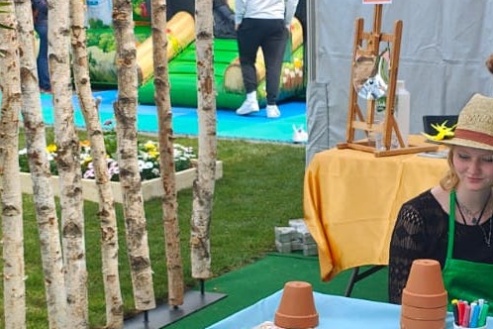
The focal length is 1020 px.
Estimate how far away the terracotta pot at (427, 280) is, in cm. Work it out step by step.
Opposite edges: (403, 291), (446, 291)
True size ~ 12.5 cm
Size in pixels = 446 - 403 = 43 px
Depth = focal length * true size / size in pixels = 1020 * 12.5 / 43 = 296.5 cm
